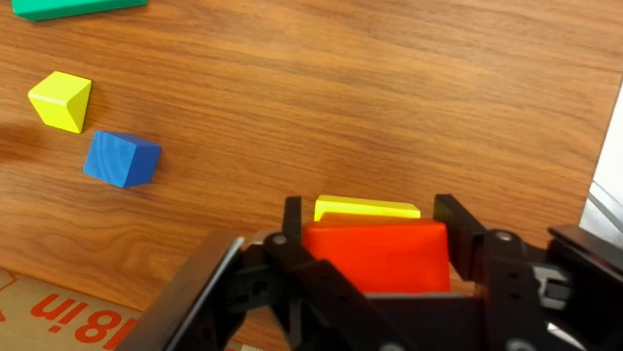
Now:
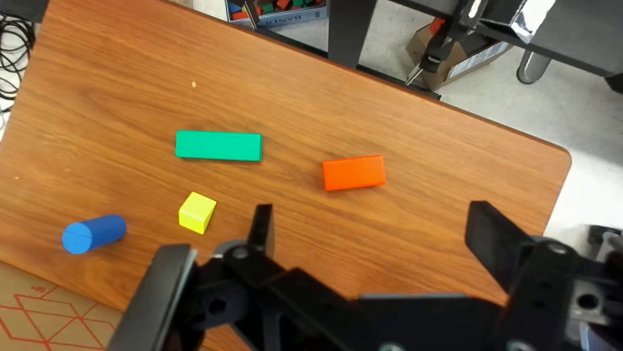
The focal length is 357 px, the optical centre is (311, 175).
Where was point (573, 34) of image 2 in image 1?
out of view
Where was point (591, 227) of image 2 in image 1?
out of view
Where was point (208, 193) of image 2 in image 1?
[78, 70]
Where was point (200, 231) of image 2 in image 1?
[76, 129]
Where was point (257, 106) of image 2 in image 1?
out of view
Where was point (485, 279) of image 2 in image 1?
[536, 134]
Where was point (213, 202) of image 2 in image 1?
[87, 82]
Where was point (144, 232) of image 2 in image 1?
[1, 144]
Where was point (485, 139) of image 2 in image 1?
out of view
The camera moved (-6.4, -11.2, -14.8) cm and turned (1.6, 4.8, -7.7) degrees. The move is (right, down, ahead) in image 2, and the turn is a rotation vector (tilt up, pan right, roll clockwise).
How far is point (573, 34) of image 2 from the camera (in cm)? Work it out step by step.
Match in image 1: out of view, so can't triangulate
Depth ≈ 37.8 cm
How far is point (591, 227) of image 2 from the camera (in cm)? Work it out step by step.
Match in image 1: out of view, so can't triangulate
Depth ≈ 112.6 cm
